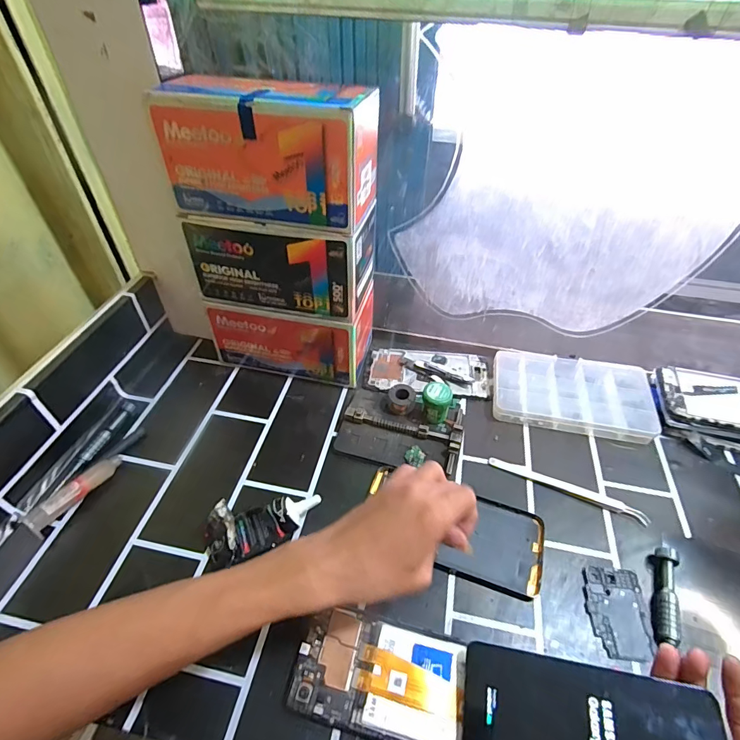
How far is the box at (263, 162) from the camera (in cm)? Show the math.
Edge pixels: (153, 131), (378, 147)
Actual size across the view ≈ 20.3 cm
Size in the image = √((378 − 153)² + (147 − 131)²) = 226 px
Focal length ≈ 420 px
Depth = focal length × actual size / size in the image = 420 × 20.3 / 226 = 37.7 cm
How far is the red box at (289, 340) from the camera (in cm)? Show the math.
Edge pixels: (215, 347), (372, 328)
Actual size across the view ≈ 19.3 cm
Size in the image = √((372 − 215)² + (347 − 328)²) = 158 px
Depth = focal length × actual size / size in the image = 420 × 19.3 / 158 = 51.3 cm
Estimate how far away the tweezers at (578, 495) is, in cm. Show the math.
Edge pixels: (489, 458), (649, 520)
Actual size across the view ≈ 17.2 cm
Size in the image = √((649 − 489)² + (520 − 458)²) = 172 px
Depth = focal length × actual size / size in the image = 420 × 17.2 / 172 = 42.0 cm
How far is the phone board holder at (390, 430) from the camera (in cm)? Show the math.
Edge pixels: (342, 418), (462, 441)
Actual size across the view ≈ 13.3 cm
Size in the image = √((462 − 342)² + (441 − 418)²) = 122 px
Depth = focal length × actual size / size in the image = 420 × 13.3 / 122 = 45.8 cm
